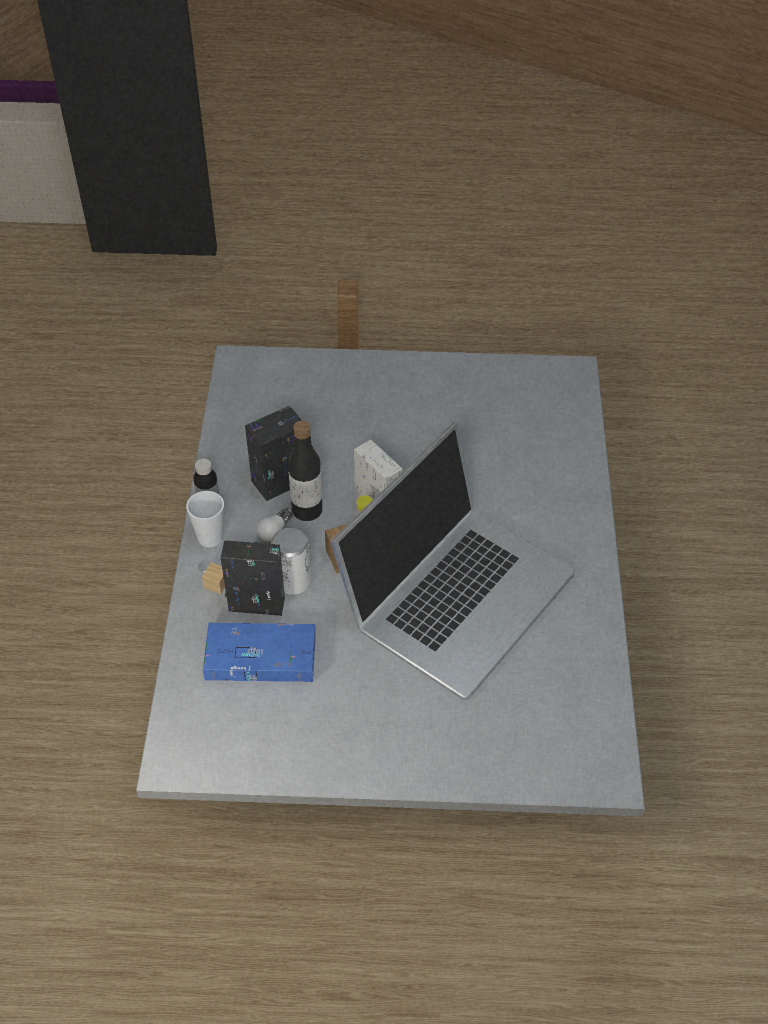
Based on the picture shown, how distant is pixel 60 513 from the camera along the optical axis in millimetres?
3343

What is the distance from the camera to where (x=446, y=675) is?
2144 mm

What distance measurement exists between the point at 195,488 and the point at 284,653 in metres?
0.403

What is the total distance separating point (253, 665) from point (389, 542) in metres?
0.321

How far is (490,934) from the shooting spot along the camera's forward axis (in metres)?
2.615

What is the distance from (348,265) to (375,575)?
204.6 cm

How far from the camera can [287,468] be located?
2.376 metres

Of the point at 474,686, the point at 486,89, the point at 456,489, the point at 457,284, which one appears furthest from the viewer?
the point at 486,89

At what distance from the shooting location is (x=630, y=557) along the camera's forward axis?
3260mm

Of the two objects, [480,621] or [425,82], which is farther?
[425,82]

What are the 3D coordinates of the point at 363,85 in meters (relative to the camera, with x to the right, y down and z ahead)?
(-0.078, -1.619, 4.697)

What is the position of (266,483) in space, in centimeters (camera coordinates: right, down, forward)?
(-22.5, -5.5, 237.0)

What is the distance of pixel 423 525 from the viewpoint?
2.260 meters

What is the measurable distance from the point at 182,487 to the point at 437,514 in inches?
51.12

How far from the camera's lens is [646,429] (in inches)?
140.07

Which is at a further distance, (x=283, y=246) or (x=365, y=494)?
(x=283, y=246)

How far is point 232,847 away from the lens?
2735 millimetres
